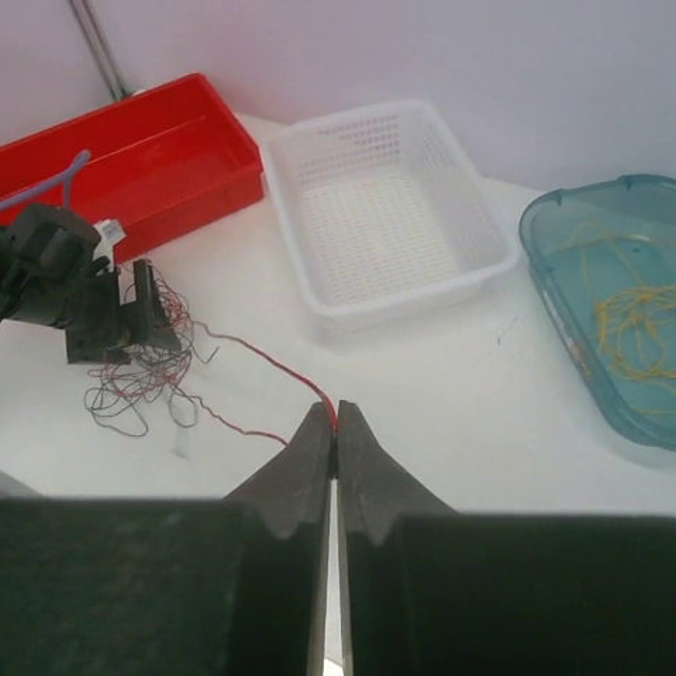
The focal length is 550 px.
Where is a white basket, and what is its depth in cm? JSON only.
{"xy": [392, 231], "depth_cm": 81.9}
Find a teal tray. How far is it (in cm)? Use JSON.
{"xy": [664, 303], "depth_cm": 71.6}
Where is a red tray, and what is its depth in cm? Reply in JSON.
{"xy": [175, 165], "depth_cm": 94.7}
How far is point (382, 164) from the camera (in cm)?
88.0
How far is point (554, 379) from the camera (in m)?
0.681
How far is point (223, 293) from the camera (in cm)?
79.1
